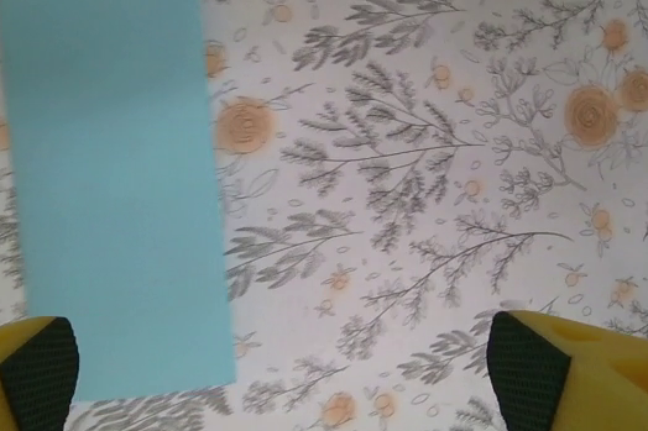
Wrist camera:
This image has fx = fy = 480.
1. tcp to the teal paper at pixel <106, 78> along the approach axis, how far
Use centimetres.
The teal paper at pixel <106, 78>: 16.2 centimeters.
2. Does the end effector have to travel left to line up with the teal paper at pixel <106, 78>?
yes
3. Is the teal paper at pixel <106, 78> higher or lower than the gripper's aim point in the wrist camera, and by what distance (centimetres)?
0.4 centimeters up.
